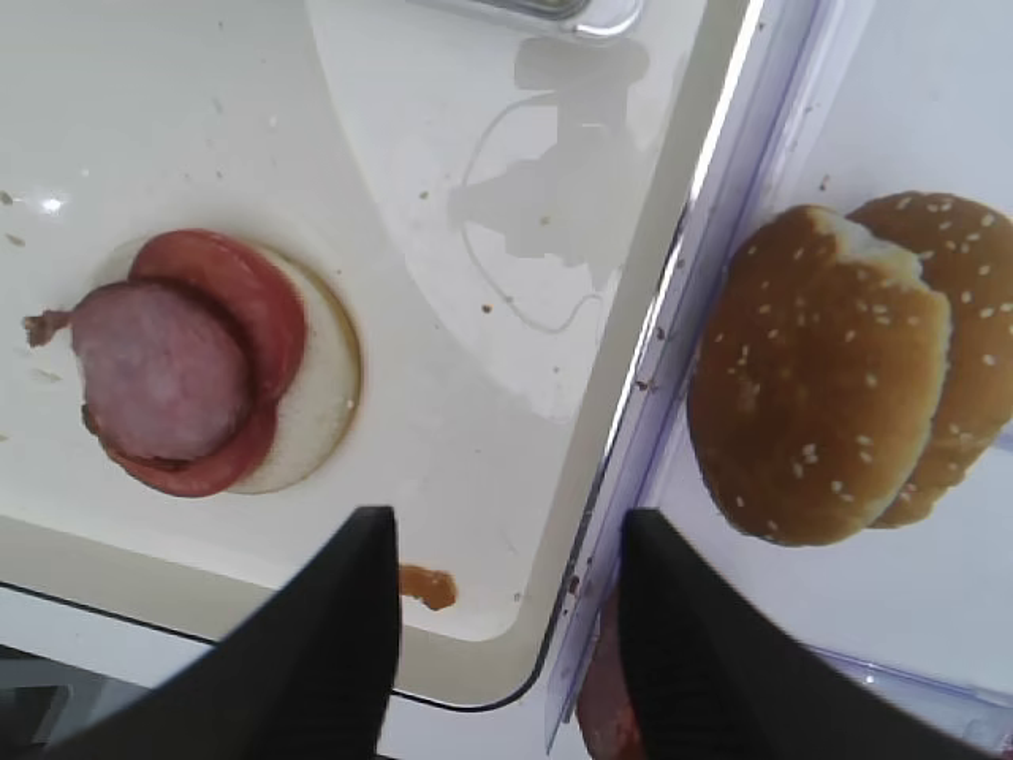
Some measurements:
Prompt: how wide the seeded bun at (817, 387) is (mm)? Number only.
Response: 57

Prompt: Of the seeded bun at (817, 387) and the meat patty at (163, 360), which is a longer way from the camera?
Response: meat patty

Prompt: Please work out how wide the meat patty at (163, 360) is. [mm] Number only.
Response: 52

